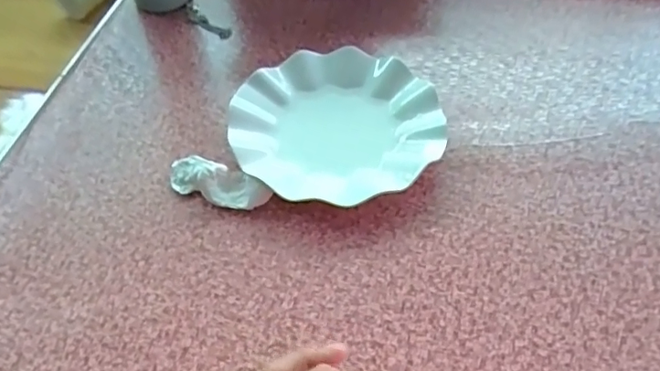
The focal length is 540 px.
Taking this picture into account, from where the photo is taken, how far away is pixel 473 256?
405 mm

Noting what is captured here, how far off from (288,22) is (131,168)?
0.245 metres

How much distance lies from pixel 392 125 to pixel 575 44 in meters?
0.234

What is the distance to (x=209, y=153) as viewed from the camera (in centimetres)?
47.7

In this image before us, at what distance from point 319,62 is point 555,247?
26.9 centimetres

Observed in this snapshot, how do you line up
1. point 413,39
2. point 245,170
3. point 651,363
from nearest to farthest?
point 651,363 → point 245,170 → point 413,39

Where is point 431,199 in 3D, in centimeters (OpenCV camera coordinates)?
(8.3, 1.2, 43.8)

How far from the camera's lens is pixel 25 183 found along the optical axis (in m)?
0.454

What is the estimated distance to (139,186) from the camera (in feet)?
1.485

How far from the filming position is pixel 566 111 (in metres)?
0.498

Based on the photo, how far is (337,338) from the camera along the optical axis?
367 mm

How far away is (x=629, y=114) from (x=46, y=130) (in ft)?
1.760

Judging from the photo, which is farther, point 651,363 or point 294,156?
point 294,156

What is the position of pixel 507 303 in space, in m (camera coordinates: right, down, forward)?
(0.126, 0.084, 0.380)

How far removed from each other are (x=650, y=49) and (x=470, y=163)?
0.855 ft

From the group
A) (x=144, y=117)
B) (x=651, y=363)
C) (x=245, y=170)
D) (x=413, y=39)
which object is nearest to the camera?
(x=651, y=363)

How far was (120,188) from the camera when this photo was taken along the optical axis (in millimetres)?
452

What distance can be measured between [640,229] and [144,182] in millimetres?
403

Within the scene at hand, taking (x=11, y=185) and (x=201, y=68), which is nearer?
(x=11, y=185)

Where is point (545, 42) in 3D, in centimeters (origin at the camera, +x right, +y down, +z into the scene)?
(22.5, -14.9, 55.9)

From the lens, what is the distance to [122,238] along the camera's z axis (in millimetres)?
420

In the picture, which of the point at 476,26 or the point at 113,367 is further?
the point at 476,26

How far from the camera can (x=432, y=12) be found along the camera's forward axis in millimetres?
598
